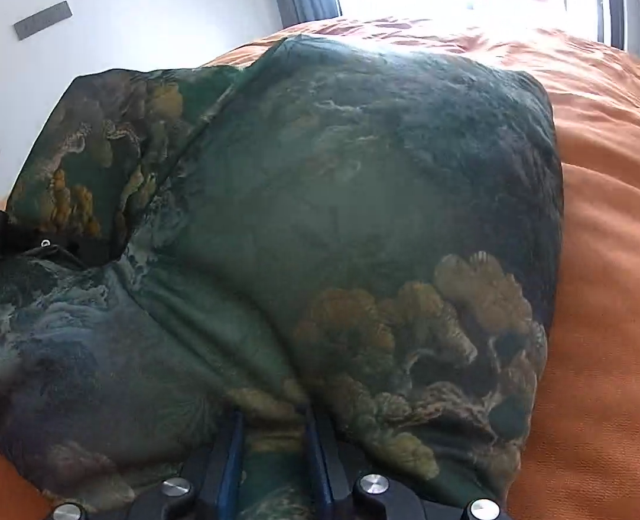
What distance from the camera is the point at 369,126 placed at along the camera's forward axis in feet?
0.379

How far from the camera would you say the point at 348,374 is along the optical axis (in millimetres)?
98

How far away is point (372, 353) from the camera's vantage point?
0.098 meters

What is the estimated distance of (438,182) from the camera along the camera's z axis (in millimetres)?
107

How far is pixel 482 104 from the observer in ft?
0.416

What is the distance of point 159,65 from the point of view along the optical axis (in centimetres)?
142.5

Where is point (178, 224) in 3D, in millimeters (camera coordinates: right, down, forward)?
(-51, -14, 125)

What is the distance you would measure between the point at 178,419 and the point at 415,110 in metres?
0.130

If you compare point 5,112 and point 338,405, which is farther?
point 5,112

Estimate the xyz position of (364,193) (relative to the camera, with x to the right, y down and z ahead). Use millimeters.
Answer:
(13, -20, 106)

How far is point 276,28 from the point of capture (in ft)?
6.511

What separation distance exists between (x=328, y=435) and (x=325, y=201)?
6.6 centimetres

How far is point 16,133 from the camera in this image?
936 millimetres

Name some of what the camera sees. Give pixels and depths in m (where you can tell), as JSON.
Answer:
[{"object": "bedspread", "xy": [636, 326]}, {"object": "garment", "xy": [341, 220], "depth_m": 0.105}]

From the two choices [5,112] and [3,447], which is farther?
[5,112]

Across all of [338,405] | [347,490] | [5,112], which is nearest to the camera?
[347,490]

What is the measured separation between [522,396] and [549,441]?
26 millimetres
